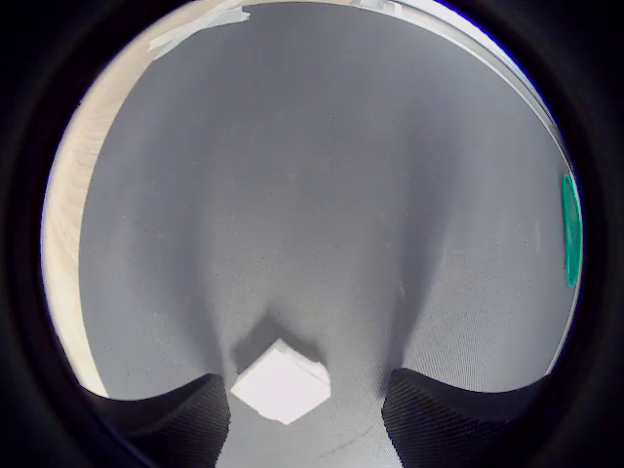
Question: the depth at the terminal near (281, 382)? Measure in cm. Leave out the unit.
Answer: 7.2

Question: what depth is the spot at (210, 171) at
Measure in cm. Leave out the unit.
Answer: 8.3

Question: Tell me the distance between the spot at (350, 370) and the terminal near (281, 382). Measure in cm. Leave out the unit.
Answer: 2.3

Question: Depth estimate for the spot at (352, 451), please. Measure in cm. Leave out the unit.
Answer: 8.0

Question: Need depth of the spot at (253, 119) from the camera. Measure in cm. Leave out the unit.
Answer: 8.3

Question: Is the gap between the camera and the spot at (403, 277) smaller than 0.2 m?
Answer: yes

